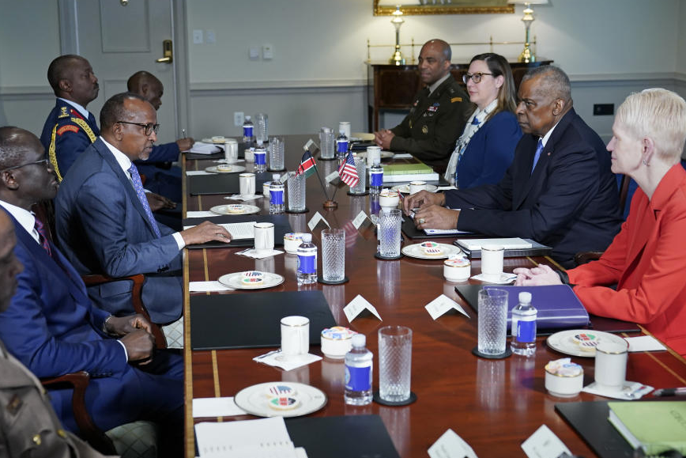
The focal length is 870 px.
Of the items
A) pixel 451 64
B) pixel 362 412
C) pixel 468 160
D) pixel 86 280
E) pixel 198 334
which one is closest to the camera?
pixel 362 412

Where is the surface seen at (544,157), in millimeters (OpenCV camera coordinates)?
(800, -282, 3463)

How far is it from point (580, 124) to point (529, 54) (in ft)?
15.7

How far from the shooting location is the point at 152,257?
3.18 meters

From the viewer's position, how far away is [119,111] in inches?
133

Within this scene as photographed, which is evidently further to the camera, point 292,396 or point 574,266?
point 574,266

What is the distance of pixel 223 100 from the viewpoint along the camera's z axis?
8177 millimetres

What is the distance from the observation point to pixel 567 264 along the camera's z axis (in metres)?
3.44

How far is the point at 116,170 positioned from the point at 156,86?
2723 millimetres

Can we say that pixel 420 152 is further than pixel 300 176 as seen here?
Yes

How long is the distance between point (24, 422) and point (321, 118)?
6980 mm

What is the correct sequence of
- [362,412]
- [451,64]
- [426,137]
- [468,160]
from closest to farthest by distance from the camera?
[362,412], [468,160], [426,137], [451,64]

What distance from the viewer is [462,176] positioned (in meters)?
4.70

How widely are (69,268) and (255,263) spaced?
0.59 meters

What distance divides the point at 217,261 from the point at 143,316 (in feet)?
1.22

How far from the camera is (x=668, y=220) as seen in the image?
2.41 metres

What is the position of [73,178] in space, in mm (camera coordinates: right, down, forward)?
(-994, -186, 3225)

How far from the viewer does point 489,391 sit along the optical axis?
1.87m

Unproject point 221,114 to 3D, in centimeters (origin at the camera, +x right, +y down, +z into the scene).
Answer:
(-114, -107, 820)

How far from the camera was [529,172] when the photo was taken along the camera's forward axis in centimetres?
363

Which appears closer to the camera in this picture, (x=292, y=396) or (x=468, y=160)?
(x=292, y=396)

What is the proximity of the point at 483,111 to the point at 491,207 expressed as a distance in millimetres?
914

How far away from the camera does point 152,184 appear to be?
559 cm
